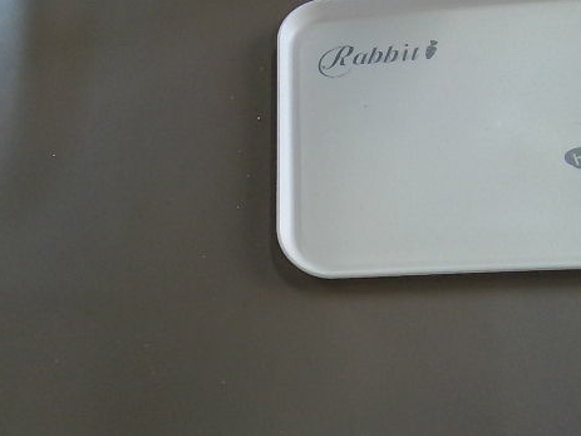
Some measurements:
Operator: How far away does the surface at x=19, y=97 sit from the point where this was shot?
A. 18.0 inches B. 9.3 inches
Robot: A. 18.0 inches
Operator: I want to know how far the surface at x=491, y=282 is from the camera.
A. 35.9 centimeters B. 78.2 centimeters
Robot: A. 35.9 centimeters
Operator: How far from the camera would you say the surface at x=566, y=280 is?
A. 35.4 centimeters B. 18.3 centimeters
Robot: A. 35.4 centimeters
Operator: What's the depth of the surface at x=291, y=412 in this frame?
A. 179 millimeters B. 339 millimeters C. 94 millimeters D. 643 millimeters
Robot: B. 339 millimeters
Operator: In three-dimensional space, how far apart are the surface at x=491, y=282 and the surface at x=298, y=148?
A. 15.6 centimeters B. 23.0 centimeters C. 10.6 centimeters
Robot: A. 15.6 centimeters
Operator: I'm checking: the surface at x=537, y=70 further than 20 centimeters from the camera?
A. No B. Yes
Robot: B. Yes
